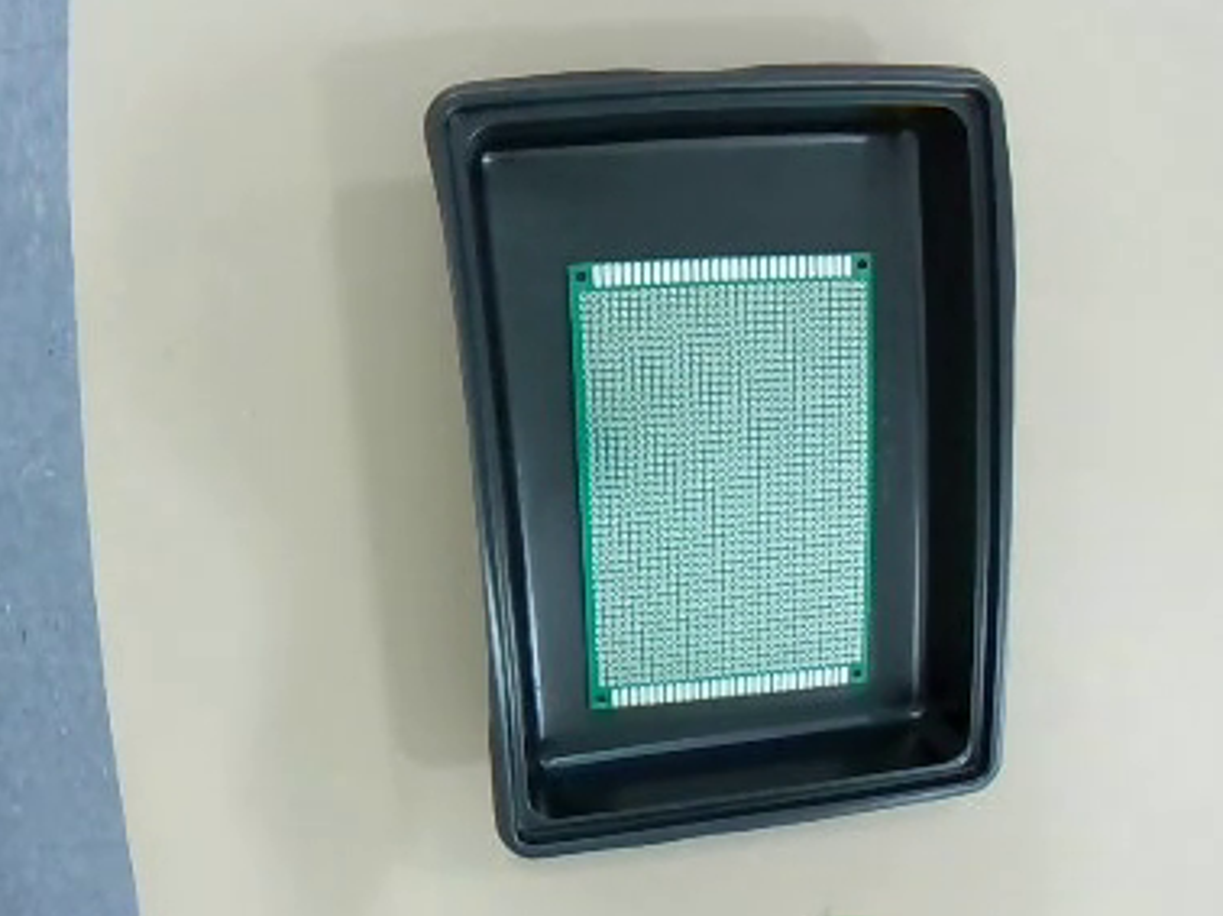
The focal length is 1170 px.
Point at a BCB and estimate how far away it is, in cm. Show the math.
Position in the image: (719, 480)
Edges: (720, 256), (733, 696)
Apparent size = √((733 - 720)² + (696 - 256)²) = 440 px
Real size ≈ 11.9 cm
Depth = focal length × real size / apparent size = 1170 × 11.9 / 440 = 31.6 cm
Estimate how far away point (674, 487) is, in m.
0.30
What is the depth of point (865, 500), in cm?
30.3
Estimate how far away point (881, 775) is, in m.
0.30
